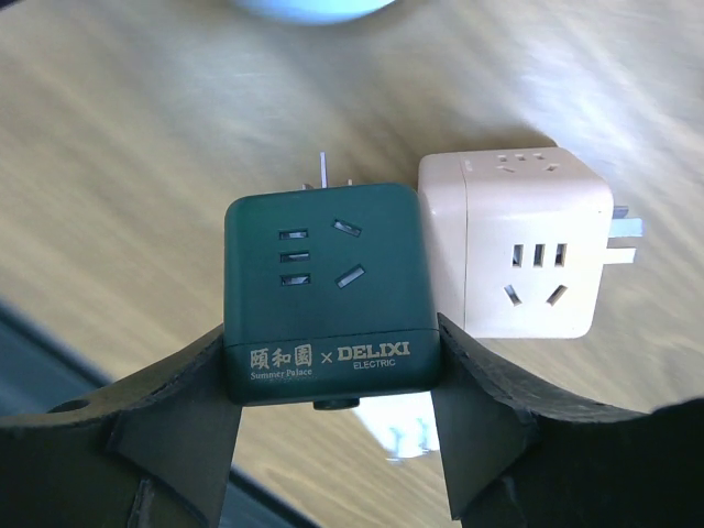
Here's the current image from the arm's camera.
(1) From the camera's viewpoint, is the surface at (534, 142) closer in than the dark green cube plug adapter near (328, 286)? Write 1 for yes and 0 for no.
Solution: 0
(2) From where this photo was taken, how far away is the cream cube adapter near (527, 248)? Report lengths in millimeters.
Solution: Approx. 134 millimetres.
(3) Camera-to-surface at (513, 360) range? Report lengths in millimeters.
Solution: Approx. 224 millimetres.
